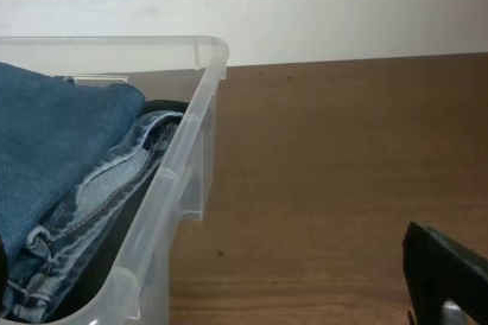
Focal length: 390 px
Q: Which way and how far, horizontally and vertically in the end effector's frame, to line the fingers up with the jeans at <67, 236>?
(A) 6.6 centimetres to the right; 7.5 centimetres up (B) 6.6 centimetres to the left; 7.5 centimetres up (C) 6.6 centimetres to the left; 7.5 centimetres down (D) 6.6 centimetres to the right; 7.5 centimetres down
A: (C) 6.6 centimetres to the left; 7.5 centimetres down
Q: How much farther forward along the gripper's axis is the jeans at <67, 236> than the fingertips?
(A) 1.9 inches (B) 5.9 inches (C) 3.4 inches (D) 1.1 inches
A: (C) 3.4 inches
